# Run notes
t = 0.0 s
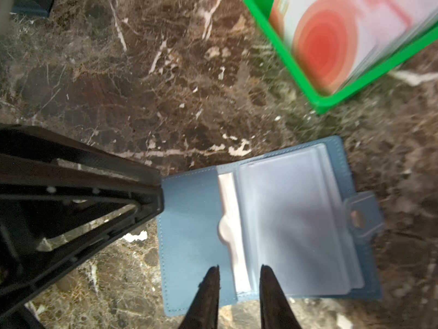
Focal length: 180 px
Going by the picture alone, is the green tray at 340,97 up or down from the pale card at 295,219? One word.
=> up
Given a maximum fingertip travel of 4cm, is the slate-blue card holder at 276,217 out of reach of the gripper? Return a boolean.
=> true
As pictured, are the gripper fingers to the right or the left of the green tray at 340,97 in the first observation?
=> left
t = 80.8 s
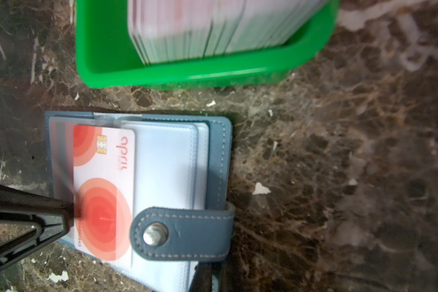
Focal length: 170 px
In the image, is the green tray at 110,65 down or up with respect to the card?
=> up
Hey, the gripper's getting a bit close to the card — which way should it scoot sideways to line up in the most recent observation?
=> left
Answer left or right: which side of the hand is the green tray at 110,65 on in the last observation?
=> left
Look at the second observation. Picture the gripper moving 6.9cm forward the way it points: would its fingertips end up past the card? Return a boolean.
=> true
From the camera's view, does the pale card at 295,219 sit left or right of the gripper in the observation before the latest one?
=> right
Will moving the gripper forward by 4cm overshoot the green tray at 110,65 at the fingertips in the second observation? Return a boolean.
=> true
